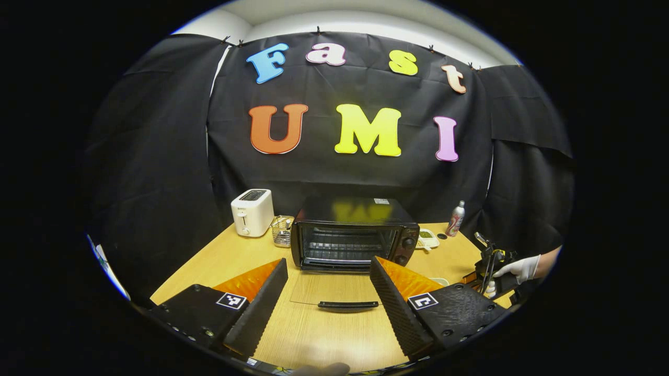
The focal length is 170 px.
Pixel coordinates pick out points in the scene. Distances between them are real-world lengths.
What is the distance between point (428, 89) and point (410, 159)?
20.33 inches

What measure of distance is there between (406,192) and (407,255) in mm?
457

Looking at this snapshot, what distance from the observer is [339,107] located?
2.278ft

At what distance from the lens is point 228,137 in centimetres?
68.7

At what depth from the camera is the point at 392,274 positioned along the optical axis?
4.24 inches

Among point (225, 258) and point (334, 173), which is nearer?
point (225, 258)

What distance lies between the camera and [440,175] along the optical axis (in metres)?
0.745

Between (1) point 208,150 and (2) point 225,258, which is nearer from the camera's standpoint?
(2) point 225,258

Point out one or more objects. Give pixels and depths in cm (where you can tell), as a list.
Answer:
- oven door (347,305): 27.8 cm
- divided snack tray (427,238): 57.1 cm
- bottle (456,219): 56.0 cm
- wooden table (313,339)
- small wire basket (283,230)
- white toaster (252,212): 52.6 cm

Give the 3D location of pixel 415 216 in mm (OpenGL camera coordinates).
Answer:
(442, -146, -815)

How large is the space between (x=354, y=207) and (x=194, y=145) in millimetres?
798

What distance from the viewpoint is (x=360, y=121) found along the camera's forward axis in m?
0.708

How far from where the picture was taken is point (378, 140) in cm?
72.5

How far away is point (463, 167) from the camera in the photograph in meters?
0.729

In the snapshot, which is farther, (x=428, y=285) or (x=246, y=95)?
(x=246, y=95)

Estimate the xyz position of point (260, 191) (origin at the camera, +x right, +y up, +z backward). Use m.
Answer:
(-0.308, 0.003, -0.655)

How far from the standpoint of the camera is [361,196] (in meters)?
0.774

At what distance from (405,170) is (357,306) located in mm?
682
